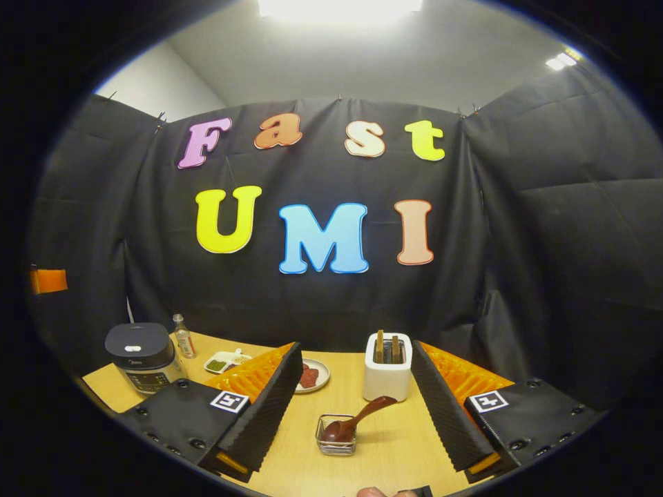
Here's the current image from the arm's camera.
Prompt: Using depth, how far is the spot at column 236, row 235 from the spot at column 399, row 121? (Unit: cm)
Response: The distance is about 100.5 cm.

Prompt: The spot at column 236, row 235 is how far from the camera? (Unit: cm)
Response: Roughly 85.6 cm.

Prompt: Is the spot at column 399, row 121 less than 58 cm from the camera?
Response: no

